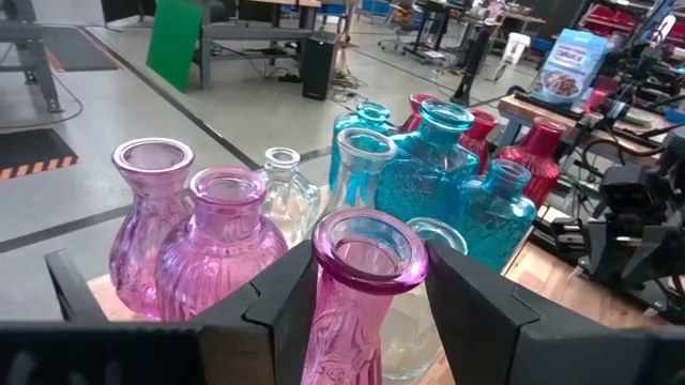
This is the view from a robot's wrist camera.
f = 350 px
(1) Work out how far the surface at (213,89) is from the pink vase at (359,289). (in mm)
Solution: 3482 millimetres.
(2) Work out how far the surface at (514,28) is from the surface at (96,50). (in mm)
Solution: 5539 millimetres.
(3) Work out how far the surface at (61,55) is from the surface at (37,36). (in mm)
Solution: 1234 millimetres.
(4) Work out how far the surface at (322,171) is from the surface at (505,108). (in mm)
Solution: 1215 millimetres.
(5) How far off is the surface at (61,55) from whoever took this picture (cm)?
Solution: 308.4 centimetres.
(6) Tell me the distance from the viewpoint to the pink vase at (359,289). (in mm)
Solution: 94 millimetres.
